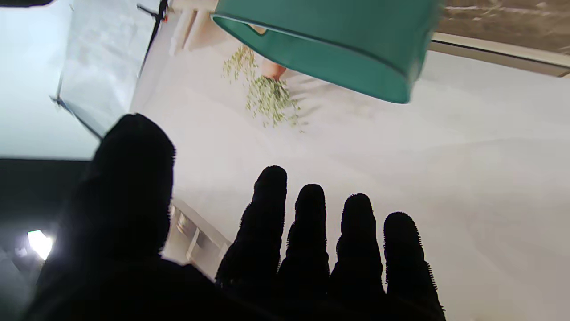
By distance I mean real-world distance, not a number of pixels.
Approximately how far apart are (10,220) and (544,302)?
132.76 inches

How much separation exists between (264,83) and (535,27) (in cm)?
53.6

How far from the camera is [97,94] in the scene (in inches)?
94.52

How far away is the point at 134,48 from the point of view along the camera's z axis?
216.1cm

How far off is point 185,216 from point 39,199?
8.605 ft

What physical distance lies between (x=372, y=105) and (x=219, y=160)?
48.1cm

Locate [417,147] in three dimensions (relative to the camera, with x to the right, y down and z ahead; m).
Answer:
(0.263, -0.035, 0.494)

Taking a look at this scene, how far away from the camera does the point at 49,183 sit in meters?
2.530

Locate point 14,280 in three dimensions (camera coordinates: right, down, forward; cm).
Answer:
(-213.0, 89.9, 184.0)

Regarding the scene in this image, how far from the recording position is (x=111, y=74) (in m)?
2.290

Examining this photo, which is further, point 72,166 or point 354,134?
point 72,166

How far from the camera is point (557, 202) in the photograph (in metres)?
0.379

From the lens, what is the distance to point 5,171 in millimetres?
2256

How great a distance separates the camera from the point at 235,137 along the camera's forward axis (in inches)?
29.04

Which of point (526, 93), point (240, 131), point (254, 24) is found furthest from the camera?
point (240, 131)

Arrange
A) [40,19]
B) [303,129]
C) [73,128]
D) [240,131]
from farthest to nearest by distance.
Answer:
1. [73,128]
2. [40,19]
3. [240,131]
4. [303,129]

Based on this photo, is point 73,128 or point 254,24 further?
point 73,128

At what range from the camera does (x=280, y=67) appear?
2.112ft

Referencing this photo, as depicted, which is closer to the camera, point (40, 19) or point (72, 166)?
point (40, 19)

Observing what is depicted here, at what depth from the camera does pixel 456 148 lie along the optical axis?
460 mm

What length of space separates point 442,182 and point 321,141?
270 millimetres

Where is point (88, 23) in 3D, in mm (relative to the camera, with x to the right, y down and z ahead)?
(-2069, -1459, 2481)

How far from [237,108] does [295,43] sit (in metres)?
0.374
